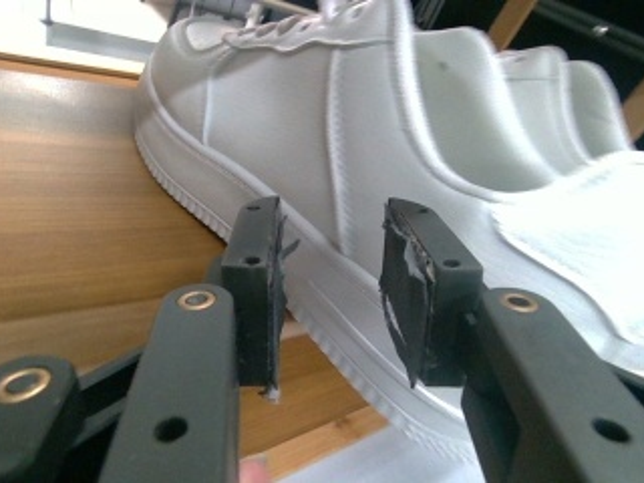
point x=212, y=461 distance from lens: 2 inches
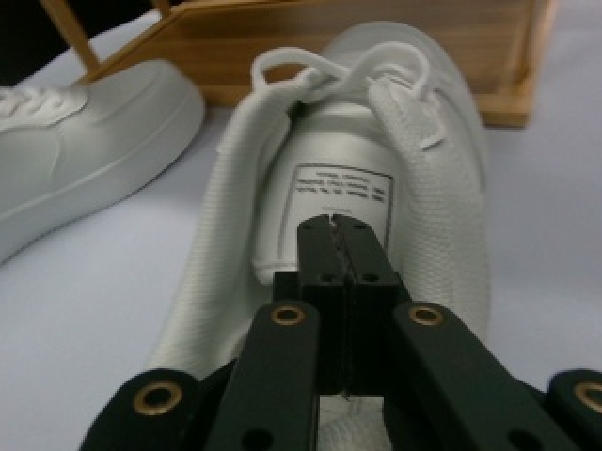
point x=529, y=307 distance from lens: 7 inches
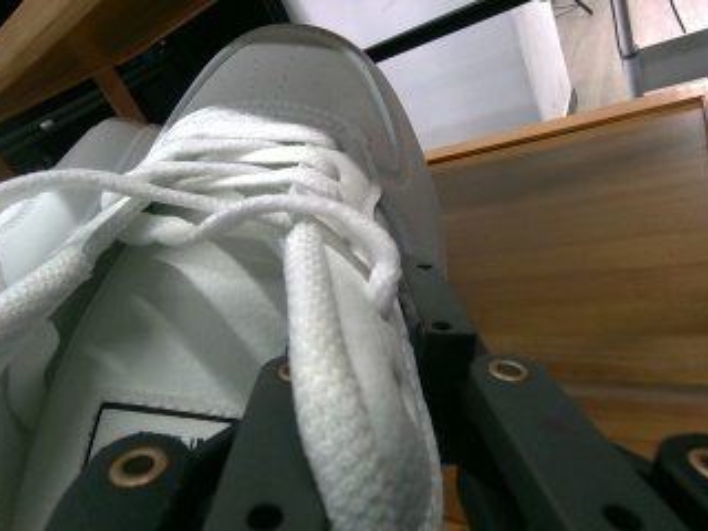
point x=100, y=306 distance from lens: 5 inches
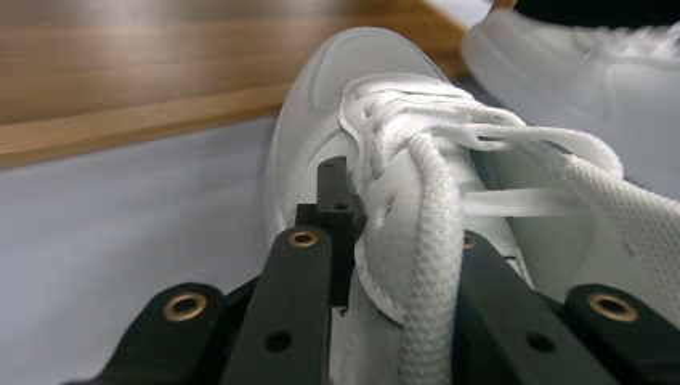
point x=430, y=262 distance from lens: 3 inches
